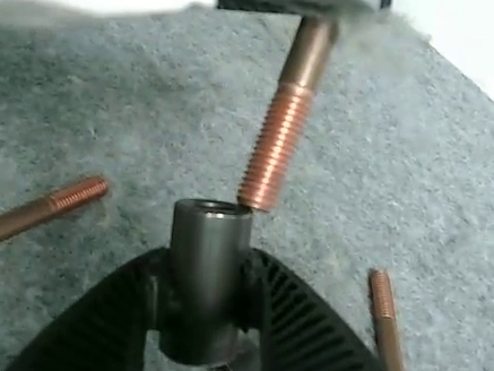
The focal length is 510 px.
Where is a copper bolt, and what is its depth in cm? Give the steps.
Position in the image: (315, 35)
Edges: (253, 207), (321, 20)
Span in the image = sqrt((321 - 253)^2 + (207 - 20)^2) = 199 px
True span ≈ 4.4 cm
Distance = focal length * true span / span in the image = 510 * 4.4 / 199 = 11.3 cm
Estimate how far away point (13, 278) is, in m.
0.19
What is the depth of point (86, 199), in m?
0.22
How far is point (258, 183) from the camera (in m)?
0.12
